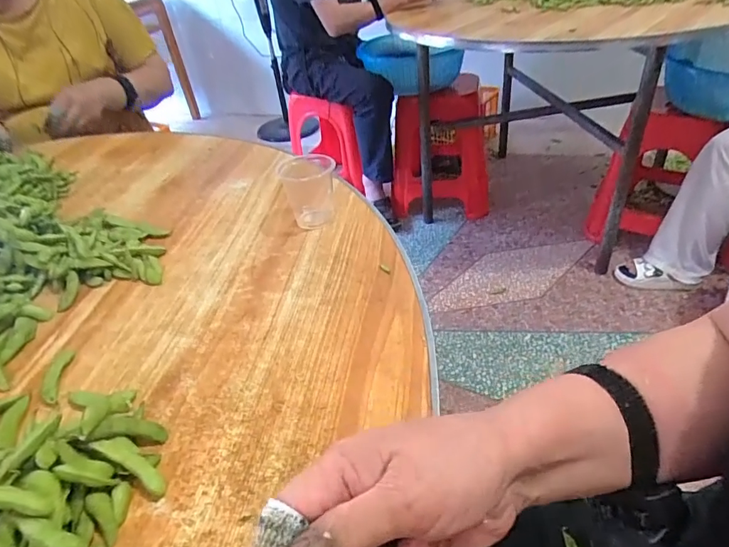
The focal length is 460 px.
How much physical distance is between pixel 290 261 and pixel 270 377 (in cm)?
15.2

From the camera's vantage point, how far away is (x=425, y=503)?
186mm

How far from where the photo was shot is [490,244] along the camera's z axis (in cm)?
165.1

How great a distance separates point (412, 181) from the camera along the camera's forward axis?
1.757 metres

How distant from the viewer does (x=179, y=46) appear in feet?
7.763

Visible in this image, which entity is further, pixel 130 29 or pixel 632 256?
pixel 632 256

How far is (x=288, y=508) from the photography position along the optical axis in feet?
0.657

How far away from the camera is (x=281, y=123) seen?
8.035 ft

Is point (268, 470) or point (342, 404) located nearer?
point (268, 470)

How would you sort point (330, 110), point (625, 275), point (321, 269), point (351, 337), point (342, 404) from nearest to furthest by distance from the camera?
point (342, 404) → point (351, 337) → point (321, 269) → point (625, 275) → point (330, 110)

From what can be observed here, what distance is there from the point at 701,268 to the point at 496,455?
143.4 centimetres

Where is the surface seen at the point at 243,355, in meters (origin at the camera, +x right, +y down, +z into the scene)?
(-0.099, 0.068, 0.381)

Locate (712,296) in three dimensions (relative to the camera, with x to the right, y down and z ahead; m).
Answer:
(0.985, 0.065, 1.311)

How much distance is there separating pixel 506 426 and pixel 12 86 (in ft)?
3.628

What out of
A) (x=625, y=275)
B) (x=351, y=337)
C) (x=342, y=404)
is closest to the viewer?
(x=342, y=404)

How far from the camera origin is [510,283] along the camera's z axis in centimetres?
146.7

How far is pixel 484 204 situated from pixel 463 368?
81.0 cm

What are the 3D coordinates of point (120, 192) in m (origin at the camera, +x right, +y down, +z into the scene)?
(-0.340, -0.112, 0.646)

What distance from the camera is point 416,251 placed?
5.406ft

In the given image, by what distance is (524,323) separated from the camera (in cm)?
132.9

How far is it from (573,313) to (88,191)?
4.069ft

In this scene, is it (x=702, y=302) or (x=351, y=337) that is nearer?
(x=351, y=337)

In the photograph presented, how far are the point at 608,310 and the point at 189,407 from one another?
129.3cm
